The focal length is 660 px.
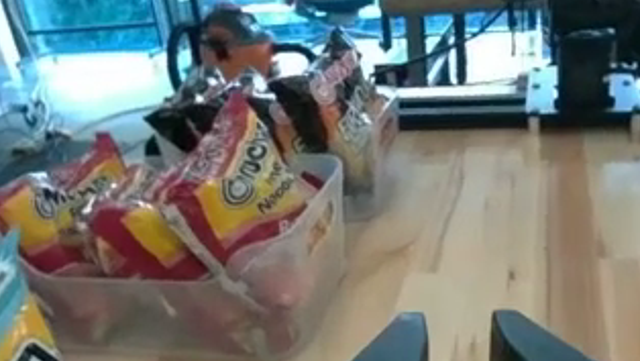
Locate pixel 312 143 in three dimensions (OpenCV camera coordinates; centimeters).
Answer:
(-0.4, -2.9, 54.0)

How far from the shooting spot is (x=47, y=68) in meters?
5.182

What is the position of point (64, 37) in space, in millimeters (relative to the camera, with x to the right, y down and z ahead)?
(-1801, -1007, 5003)

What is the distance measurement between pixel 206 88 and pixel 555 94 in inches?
15.76

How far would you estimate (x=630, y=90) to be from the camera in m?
0.709

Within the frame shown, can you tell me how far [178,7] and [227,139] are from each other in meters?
4.465

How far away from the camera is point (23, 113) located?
14.582 feet

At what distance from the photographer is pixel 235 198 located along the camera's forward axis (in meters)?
0.374

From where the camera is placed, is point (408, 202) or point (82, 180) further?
point (408, 202)

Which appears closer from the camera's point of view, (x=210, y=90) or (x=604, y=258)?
(x=604, y=258)

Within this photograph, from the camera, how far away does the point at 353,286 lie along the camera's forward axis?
0.459 metres

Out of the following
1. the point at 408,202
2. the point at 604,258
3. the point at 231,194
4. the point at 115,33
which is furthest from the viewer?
the point at 115,33

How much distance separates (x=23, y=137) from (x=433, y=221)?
420.9 centimetres

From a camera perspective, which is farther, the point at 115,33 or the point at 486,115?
the point at 115,33

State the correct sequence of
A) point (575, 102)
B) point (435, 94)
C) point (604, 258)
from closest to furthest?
point (604, 258), point (575, 102), point (435, 94)

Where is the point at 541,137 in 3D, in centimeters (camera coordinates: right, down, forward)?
(24.1, -4.7, 70.0)

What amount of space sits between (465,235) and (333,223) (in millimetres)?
120

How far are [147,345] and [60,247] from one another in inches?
3.19

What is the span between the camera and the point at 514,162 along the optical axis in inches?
25.10

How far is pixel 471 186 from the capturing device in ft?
1.956

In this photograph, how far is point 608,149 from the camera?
640mm

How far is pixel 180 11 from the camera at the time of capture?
15.397 feet

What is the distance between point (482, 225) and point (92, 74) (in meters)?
4.914
